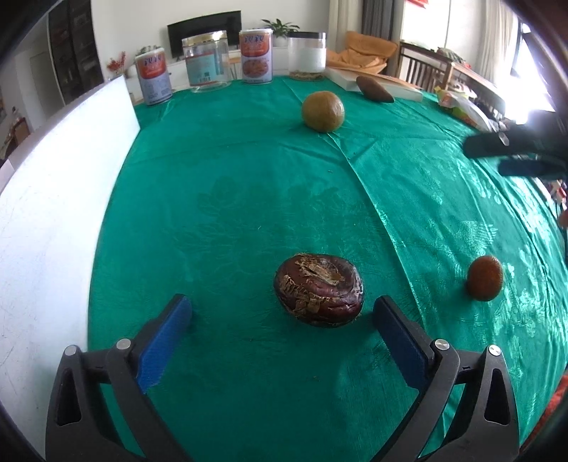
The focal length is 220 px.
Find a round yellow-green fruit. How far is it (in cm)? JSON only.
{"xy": [322, 112], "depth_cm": 20.2}
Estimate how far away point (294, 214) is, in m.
0.15
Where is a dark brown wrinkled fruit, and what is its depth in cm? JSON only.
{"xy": [319, 288], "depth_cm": 9.0}
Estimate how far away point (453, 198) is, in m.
0.17
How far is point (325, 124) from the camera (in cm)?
21.1
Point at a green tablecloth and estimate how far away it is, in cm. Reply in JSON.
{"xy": [248, 177], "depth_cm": 17.6}
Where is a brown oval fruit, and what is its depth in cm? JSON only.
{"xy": [372, 89], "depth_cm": 30.3}
